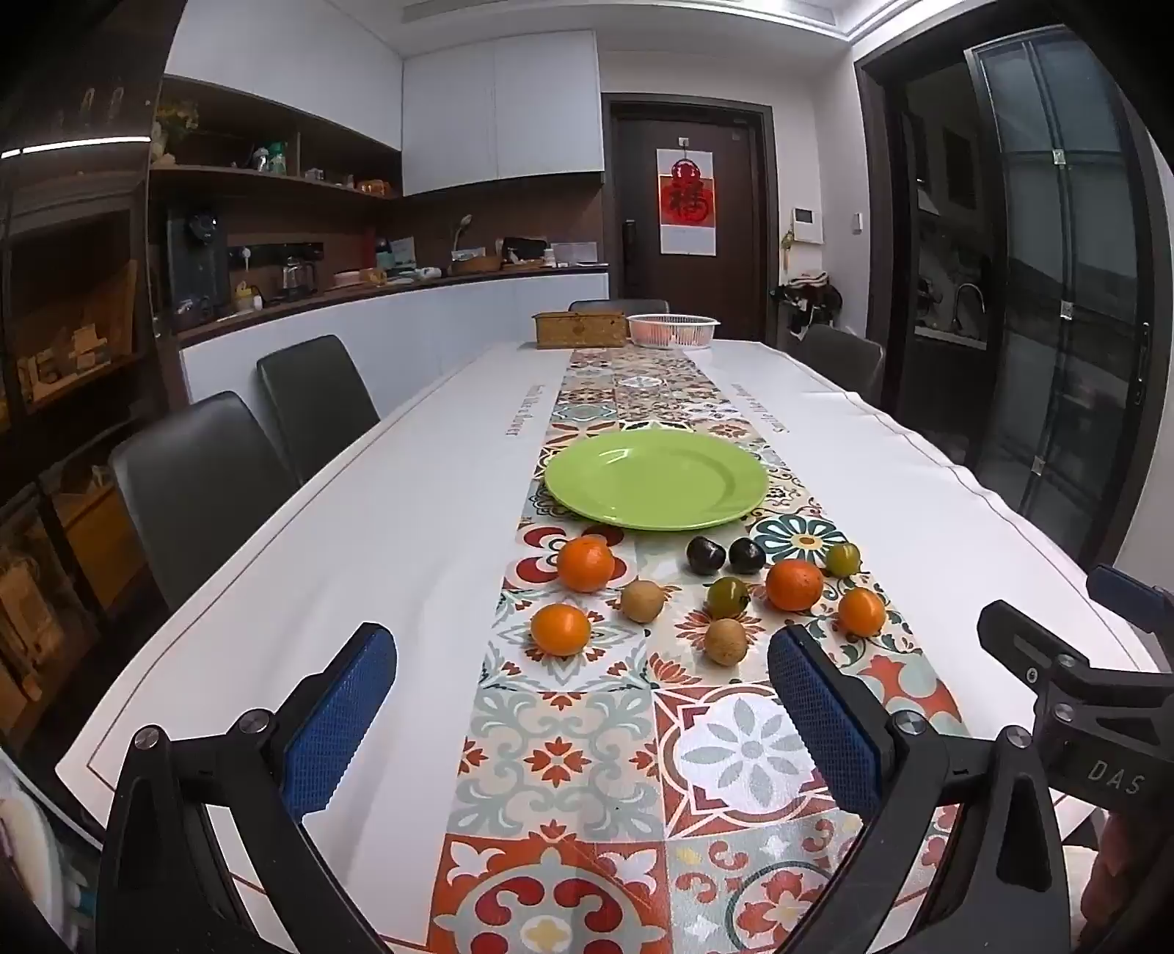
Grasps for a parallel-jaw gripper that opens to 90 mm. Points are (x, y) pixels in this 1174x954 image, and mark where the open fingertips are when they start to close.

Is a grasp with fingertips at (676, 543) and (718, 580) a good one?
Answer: No

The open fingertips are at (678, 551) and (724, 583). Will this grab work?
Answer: Yes

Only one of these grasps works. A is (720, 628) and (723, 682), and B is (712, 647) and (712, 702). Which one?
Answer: A

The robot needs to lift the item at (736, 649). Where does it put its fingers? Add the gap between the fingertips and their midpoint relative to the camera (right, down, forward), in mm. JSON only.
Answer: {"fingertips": [[685, 646], [761, 661]], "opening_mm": 47, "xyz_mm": [84, 92, 248]}

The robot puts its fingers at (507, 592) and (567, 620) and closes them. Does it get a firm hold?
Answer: No

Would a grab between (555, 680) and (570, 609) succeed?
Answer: Yes

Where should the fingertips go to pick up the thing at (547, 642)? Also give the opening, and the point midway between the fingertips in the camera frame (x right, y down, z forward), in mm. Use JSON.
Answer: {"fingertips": [[511, 660], [608, 620]], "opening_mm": 67, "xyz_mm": [-12, 86, 266]}

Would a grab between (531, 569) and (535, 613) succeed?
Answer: No

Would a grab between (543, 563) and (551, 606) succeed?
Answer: No

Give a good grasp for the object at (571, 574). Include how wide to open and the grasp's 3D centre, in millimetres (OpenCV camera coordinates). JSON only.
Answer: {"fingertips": [[550, 589], [623, 568]], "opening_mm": 57, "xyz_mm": [4, 57, 316]}

